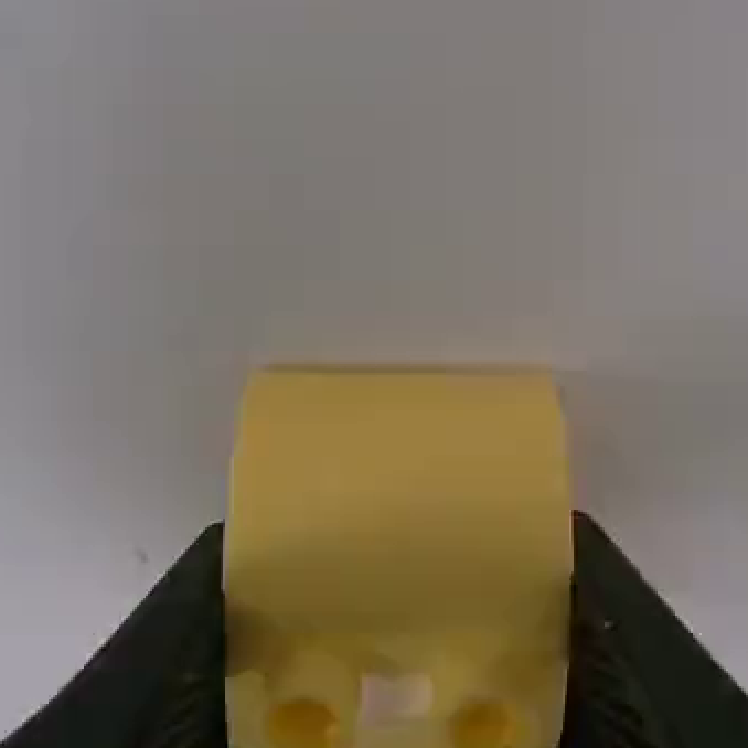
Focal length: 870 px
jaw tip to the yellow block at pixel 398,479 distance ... 2.0 cm
